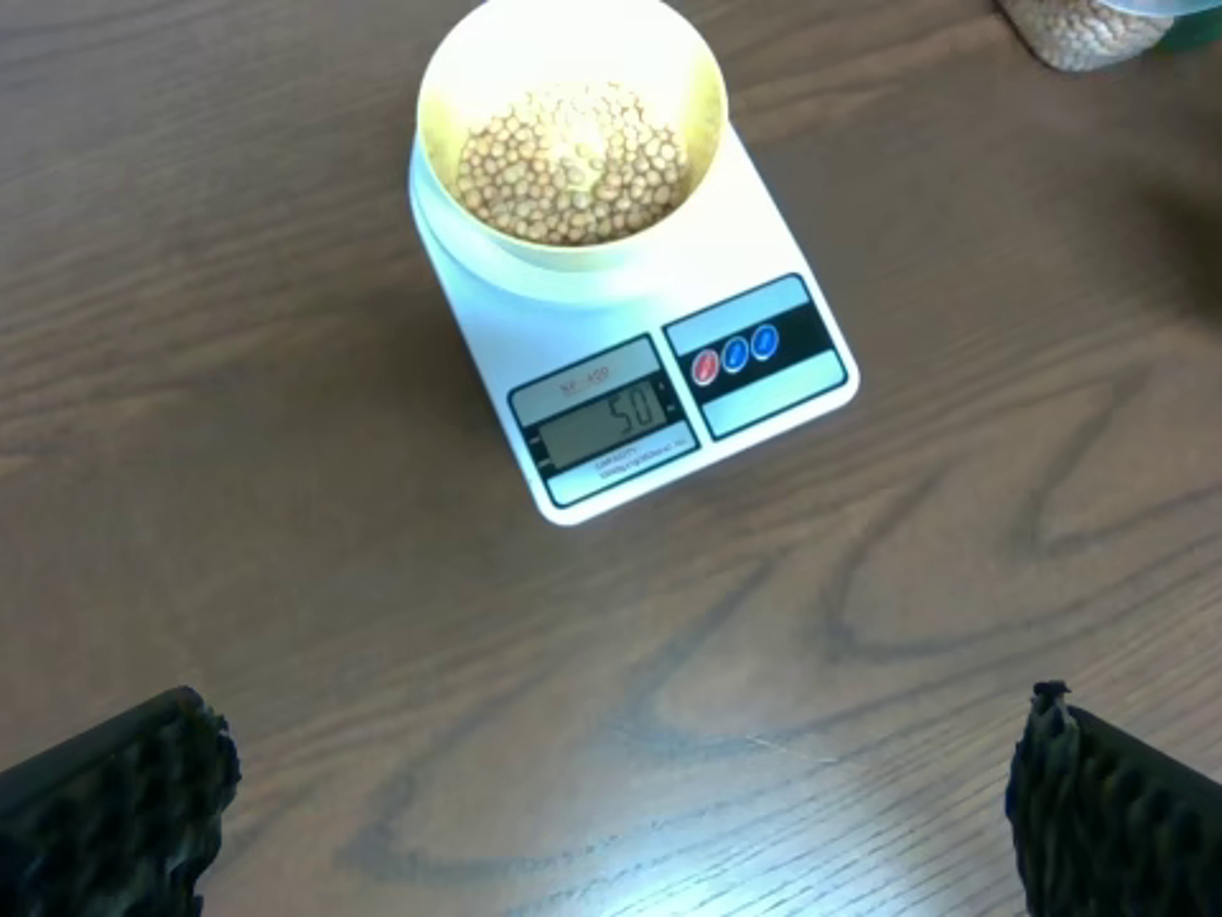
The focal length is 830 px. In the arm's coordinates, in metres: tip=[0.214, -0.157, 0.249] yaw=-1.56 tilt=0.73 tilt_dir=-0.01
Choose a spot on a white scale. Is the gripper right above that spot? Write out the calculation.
White scale: at (665, 357)
Where the gripper would land: (611, 707)
Gap right in the image: about 0.021 m
Gap up in the image: about 0.145 m
Image right, in the arm's axes = (cos(yaw), sin(yaw)) = (cos(-1.56), sin(-1.56)) = (0.011, -1.000)
Image up, in the arm's axes = (-sin(yaw), cos(yaw)) = (1.000, 0.011)
Move = gap right * image right + gap up * image up = 0.021 * (0.011, -1.000) + 0.145 * (1.000, 0.011) = (0.145, -0.019) m
Target = tip + move = (0.214, -0.157) + (0.145, -0.019) = (0.359, -0.176) m
Distance to move = sqrt(0.145^2 + (-0.019)^2) = 0.146 m
Lined up (within 0.02 m)? 0.146 >= 0.02, so no
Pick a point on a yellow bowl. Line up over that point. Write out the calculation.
Yellow bowl: at (525, 47)
Where the gripper would land: (611, 707)
Gap right in the image: about -0.041 m
Gap up in the image: about 0.265 m
Image right, in the arm's axes = (cos(yaw), sin(yaw)) = (cos(-1.56), sin(-1.56)) = (0.011, -1.000)
Image up, in the arm's axes = (-sin(yaw), cos(yaw)) = (1.000, 0.011)
Move = gap right * image right + gap up * image up = -0.041 * (0.011, -1.000) + 0.265 * (1.000, 0.011) = (0.265, 0.044) m
Target = tip + move = (0.214, -0.157) + (0.265, 0.044) = (0.479, -0.113) m
Distance to move = sqrt(0.265^2 + 0.044^2) = 0.269 m
Lined up before moving (within 0.02 m)? 0.269 >= 0.02, so no
